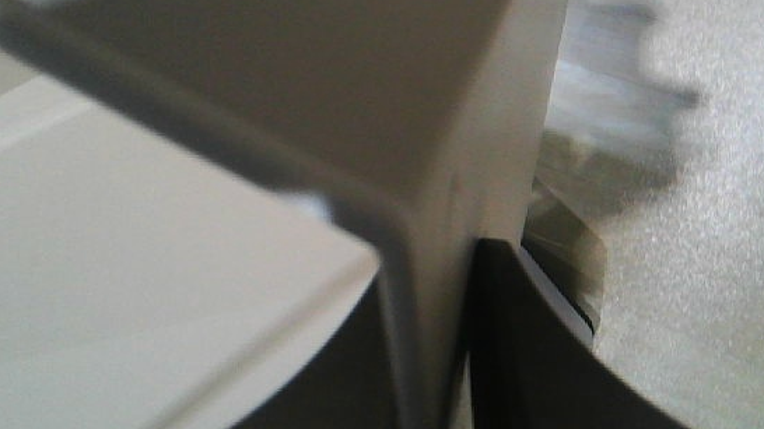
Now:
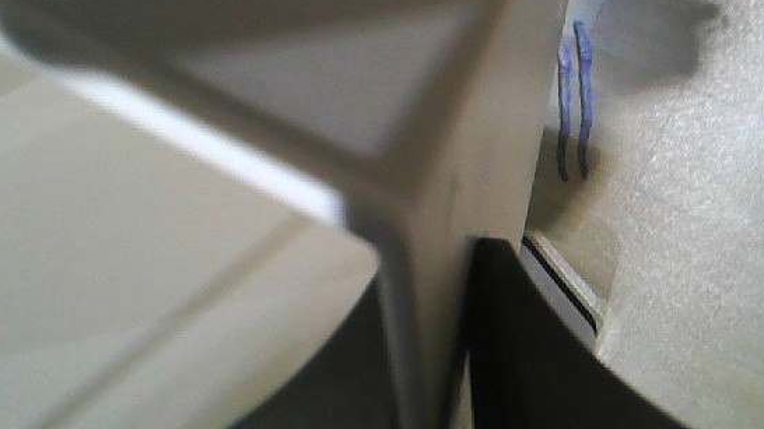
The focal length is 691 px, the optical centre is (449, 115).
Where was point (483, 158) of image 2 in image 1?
moved
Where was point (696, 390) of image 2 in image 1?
[758, 173]
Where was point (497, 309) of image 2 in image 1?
on the gripper
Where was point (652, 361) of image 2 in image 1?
[709, 151]
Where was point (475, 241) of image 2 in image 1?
on the gripper
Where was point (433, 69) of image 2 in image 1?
moved
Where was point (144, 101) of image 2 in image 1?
moved
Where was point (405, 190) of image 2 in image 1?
on the gripper
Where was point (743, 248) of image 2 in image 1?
out of view
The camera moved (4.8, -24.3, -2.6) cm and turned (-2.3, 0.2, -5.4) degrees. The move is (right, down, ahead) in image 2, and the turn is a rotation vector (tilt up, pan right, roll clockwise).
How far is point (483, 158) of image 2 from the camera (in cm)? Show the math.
Same point in image 1: it moved, so can't triangulate
Depth by eye ≈ 10.8 cm
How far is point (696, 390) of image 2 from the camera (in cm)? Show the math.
Same point in image 1: (758, 173)
Lens distortion: small
Corrected for the turn = (758, 173) rotated by (2.3, -0.2, 5.4) degrees = (749, 174)
Shift in y = 174 - 390 = -216 px
Pixels from centre = 174 - 115 = 59 px
Depth = (focal length · move down - pixels from centre · move ahead) / shift = (691 · (-24.3) - 59 · (-2.6)) / (-216) = (-16791.3 - (-153.4)) / (-216) = -16637.9 / (-216) = 77.0 cm
